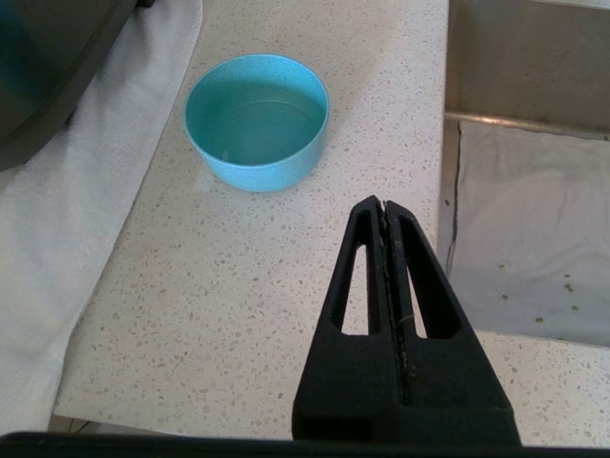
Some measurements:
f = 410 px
The scene depth at the sink at pixel (570,83) is 51.6 centimetres.
Along the camera's viewing axis, point (92,194) is 35.1 centimetres out.
A string stretched from point (481,161) to the sink at pixel (570,83) would measure 15.1 centimetres.
